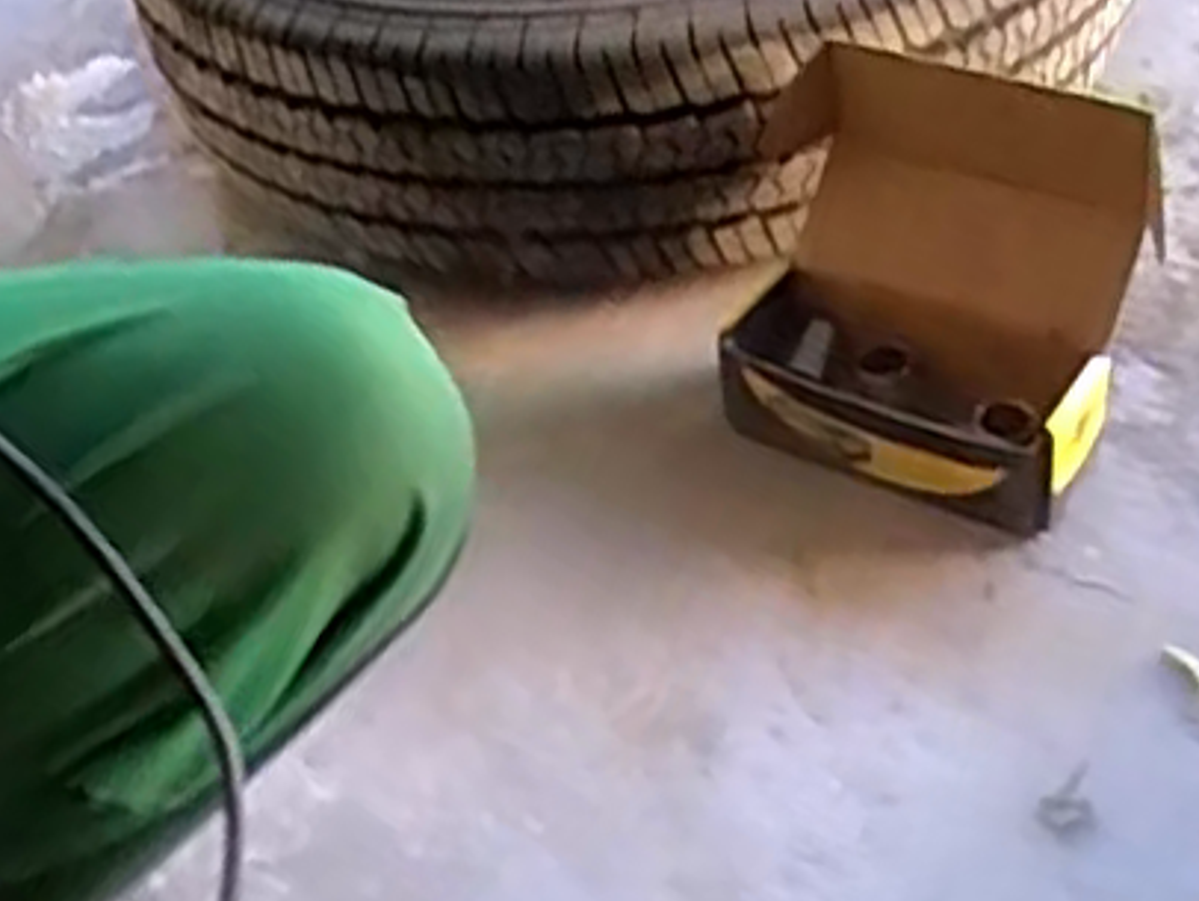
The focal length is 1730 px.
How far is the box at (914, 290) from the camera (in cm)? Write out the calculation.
Endpoints: (991, 75), (898, 490)
Actual size ≈ 21.0 cm
Apparent size = √((991 - 898)² + (490 - 75)²) = 425 px
Distance = focal length × actual size / apparent size = 1730 × 21.0 / 425 = 85.5 cm
